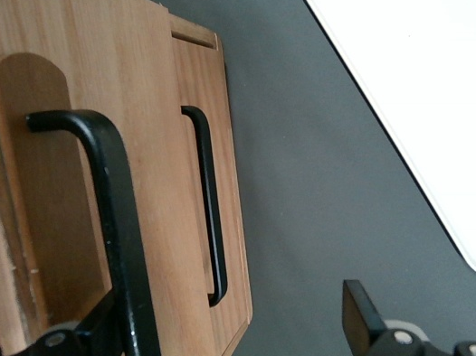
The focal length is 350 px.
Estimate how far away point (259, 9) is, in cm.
36.3
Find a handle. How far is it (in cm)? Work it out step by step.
Pixel: (195, 115)
Edge pixels: (193, 107), (221, 299)
Size in pixels = sqrt((221 - 193)**2 + (299 - 107)**2) = 194 px
Real size ~ 15.8 cm
Distance = focal length * real size / size in pixels = 350 * 15.8 / 194 = 28.5 cm
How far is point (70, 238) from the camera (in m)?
0.145
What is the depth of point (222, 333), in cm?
35.2
